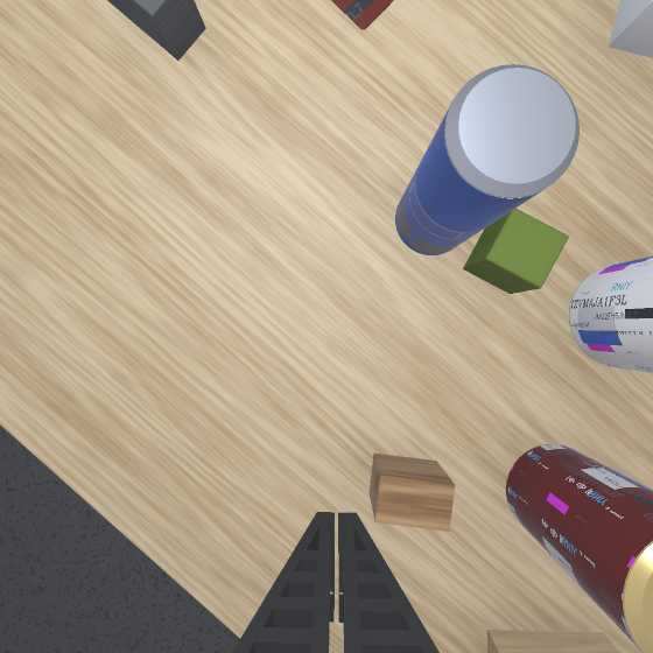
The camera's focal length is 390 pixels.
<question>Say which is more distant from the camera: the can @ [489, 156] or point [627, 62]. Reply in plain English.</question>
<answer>Of the pair the can @ [489, 156] and point [627, 62], the one farther out is point [627, 62].</answer>
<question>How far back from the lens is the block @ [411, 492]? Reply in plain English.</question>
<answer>Along the camera's viewing axis, the block @ [411, 492] is 24 centimetres out.</answer>
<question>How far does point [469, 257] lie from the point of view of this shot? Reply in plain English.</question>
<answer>The depth of point [469, 257] is 28 centimetres.</answer>
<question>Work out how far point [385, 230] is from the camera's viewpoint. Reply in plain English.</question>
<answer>The depth of point [385, 230] is 28 centimetres.</answer>
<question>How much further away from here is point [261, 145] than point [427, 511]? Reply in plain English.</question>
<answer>The distance from the camera to point [261, 145] minus the distance to point [427, 511] comes out to 4 centimetres.</answer>
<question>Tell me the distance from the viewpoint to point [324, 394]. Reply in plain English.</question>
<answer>The z-distance from the camera to point [324, 394] is 29 centimetres.</answer>
